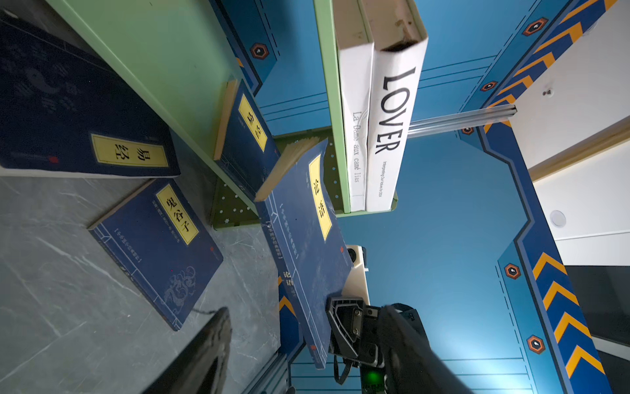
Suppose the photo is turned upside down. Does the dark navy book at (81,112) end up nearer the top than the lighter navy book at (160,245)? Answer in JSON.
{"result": "no"}
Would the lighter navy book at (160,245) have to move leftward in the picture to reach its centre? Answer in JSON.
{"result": "no"}
